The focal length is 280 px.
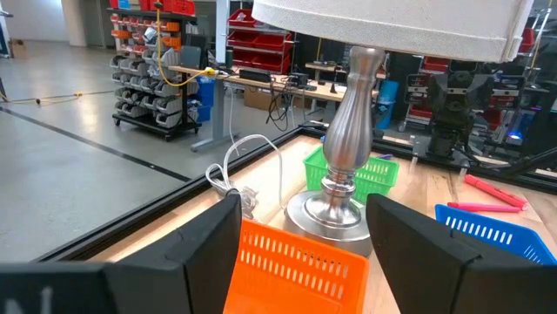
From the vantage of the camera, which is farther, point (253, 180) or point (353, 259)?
point (253, 180)

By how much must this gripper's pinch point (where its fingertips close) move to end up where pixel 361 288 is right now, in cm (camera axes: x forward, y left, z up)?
(12.9, -5.9, -9.0)

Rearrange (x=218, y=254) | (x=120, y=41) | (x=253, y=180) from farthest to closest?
(x=120, y=41) → (x=253, y=180) → (x=218, y=254)

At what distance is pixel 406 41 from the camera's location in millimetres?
192

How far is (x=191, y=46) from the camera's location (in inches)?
90.33

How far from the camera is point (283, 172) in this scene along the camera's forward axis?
566 mm

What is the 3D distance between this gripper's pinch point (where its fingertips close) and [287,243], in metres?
0.20

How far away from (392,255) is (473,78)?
0.55 meters

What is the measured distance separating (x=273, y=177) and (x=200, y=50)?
2.06m

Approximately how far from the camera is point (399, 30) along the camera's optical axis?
191mm

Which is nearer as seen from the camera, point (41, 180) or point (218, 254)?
point (218, 254)

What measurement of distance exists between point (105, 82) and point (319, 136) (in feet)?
13.89

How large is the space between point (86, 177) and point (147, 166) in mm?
394

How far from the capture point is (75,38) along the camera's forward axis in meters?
4.86

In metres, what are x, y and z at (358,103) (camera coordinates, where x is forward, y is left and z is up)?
(0.321, -0.088, 0.064)

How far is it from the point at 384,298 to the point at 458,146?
0.54 m

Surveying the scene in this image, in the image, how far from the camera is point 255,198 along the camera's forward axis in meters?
0.45

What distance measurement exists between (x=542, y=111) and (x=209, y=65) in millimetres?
3711

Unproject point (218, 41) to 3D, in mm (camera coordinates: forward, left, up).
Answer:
(2440, 537, 1027)

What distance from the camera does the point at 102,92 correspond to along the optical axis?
3.76 metres

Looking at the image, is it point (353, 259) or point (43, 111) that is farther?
point (43, 111)

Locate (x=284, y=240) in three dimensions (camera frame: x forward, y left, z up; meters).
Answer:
(0.296, -0.004, -0.084)

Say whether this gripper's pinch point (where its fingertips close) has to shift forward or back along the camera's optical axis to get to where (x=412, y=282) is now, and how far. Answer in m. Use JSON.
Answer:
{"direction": "back", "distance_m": 0.033}

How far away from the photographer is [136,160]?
86.58 inches

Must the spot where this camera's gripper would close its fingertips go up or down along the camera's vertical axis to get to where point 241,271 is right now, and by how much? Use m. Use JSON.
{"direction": "down", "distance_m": 0.105}

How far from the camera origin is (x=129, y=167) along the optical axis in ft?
6.86

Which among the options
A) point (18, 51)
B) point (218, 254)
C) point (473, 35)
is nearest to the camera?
point (218, 254)
